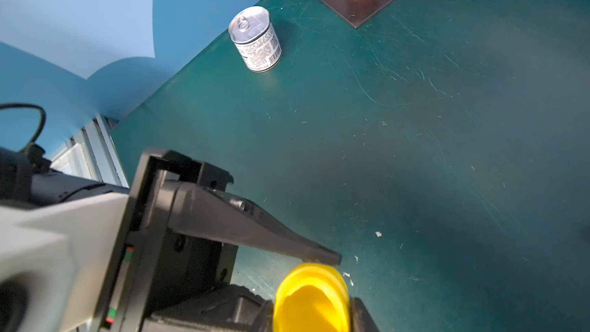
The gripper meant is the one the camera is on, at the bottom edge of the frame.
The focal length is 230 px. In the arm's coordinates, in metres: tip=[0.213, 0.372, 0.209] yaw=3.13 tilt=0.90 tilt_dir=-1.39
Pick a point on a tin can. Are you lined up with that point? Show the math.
Tin can: pixel (256, 39)
Where the gripper would land if it went straight down: (309, 316)
Gap right in the picture ≈ -0.121 m
Gap up in the picture ≈ 0.362 m
Picture right, in the arm's axes = (cos(yaw), sin(yaw)) = (cos(3.13), sin(3.13)) = (-1.000, 0.012)
Picture up, in the arm's axes = (-sin(yaw), cos(yaw)) = (-0.012, -1.000)
Move = gap right × picture right + gap up × picture up = -0.121 × (-1.000, 0.012) + 0.362 × (-0.012, -1.000) = (0.117, -0.363) m
Target = tip + move = (0.213, 0.372) + (0.117, -0.363) = (0.330, 0.009) m
Length of the move = √(0.117² + (-0.363)²) = 0.381 m
Lined up (within 0.02 m)? 0.381 ≥ 0.02, so no
